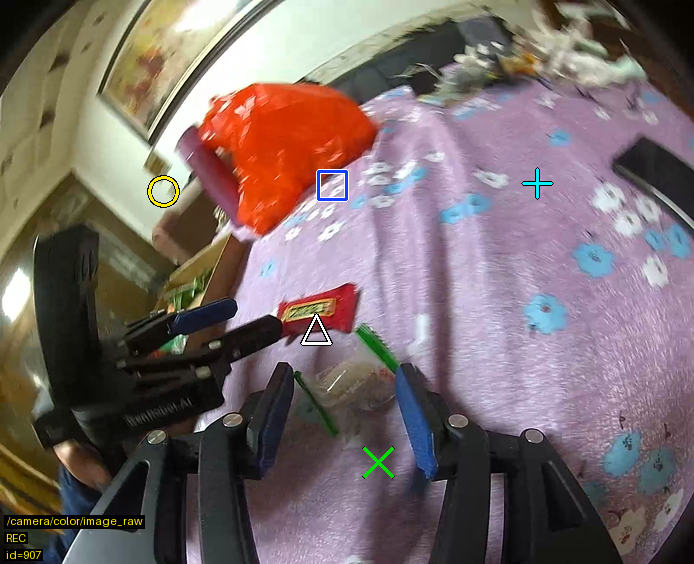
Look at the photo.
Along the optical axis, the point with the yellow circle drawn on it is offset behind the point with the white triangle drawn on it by 193.0 centimeters.
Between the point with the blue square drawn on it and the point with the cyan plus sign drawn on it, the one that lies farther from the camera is the point with the blue square drawn on it.
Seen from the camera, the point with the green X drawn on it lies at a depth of 10.9 centimeters.
